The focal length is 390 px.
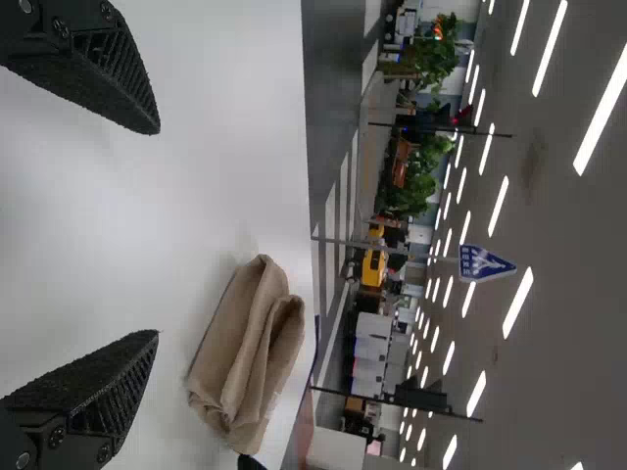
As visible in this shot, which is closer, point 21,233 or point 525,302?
point 21,233

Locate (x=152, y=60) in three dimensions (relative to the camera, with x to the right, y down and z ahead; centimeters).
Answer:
(-10.9, -11.7, 26.0)

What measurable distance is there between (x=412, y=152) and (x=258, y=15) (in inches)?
453.44

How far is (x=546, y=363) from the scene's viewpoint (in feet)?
13.633

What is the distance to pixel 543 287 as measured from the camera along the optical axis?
452.6 cm

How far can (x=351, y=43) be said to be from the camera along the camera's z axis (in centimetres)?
521.3

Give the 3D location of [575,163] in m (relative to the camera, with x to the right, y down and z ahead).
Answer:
(2.743, -0.714, 3.977)

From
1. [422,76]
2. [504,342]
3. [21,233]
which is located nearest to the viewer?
[21,233]

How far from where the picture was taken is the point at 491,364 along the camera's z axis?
5.971 meters

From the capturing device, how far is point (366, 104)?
263.59 inches

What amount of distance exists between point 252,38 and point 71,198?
0.268 m

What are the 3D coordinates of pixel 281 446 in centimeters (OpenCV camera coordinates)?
(-6.2, 43.1, 76.2)

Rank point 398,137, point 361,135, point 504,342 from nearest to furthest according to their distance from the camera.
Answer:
1. point 504,342
2. point 361,135
3. point 398,137

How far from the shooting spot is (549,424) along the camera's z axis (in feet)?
12.852

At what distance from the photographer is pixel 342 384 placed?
9.109 m

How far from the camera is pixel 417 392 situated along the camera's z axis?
17.358 ft

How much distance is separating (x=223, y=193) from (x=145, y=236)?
12.1cm

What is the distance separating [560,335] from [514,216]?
97.49 inches

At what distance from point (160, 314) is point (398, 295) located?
393.43 inches

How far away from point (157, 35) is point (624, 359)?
12.357 feet

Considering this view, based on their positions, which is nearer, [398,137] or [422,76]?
[422,76]

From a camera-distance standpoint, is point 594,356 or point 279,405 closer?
point 279,405

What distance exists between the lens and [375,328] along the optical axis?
8703 millimetres
